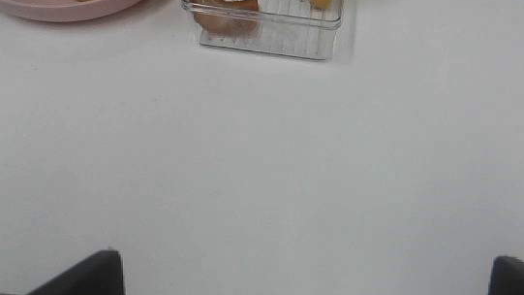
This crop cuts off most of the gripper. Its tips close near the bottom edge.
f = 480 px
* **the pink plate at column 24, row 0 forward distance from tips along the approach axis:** 0.36m
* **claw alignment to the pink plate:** 0.25m left; 0.05m up
